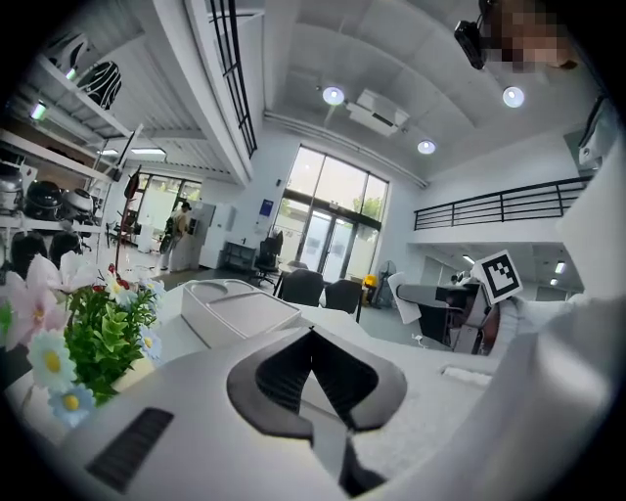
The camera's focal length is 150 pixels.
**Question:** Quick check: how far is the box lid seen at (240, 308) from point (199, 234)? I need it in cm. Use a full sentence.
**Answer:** distance from the box lid seen at (240, 308) to point (199, 234) is roughly 401 cm

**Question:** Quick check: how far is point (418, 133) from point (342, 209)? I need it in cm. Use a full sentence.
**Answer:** distance from point (418, 133) to point (342, 209) is roughly 373 cm

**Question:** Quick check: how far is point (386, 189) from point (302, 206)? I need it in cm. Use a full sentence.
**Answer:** distance from point (386, 189) to point (302, 206) is roughly 327 cm

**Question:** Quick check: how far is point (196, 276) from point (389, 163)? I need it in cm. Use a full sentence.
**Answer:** distance from point (196, 276) to point (389, 163) is roughly 643 cm

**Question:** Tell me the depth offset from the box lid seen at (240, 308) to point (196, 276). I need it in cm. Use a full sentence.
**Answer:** Behind the box lid seen at (240, 308), at a greater camera distance, sits point (196, 276), by 230 cm.

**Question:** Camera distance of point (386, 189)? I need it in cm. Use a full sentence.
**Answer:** Measured from the camera, point (386, 189) is 495 cm away.

